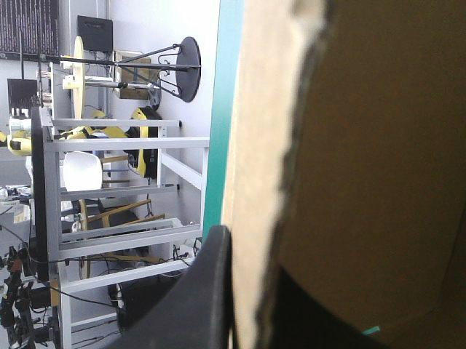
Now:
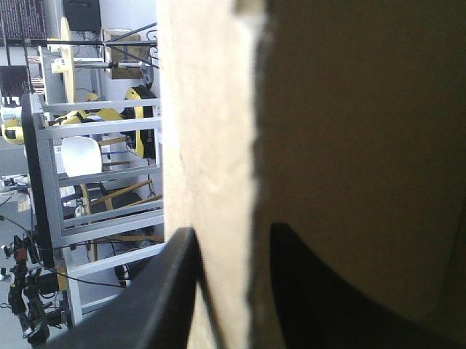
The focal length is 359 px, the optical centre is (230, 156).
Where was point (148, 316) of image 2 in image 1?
on the gripper
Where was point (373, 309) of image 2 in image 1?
on the gripper
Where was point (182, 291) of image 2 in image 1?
on the gripper
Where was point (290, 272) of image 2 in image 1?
on the gripper
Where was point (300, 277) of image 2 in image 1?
on the gripper
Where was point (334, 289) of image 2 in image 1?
on the gripper
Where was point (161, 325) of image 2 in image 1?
on the gripper
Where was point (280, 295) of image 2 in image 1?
on the gripper
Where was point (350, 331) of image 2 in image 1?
on the gripper
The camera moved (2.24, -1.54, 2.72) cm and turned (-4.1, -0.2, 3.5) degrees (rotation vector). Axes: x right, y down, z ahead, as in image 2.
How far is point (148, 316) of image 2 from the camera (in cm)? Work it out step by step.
Same point in image 1: it moves with the camera, so can't triangulate
Depth: about 6.9 cm
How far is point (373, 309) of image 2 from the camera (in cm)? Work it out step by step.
Same point in image 1: it moves with the camera, so can't triangulate
Depth: about 7.0 cm
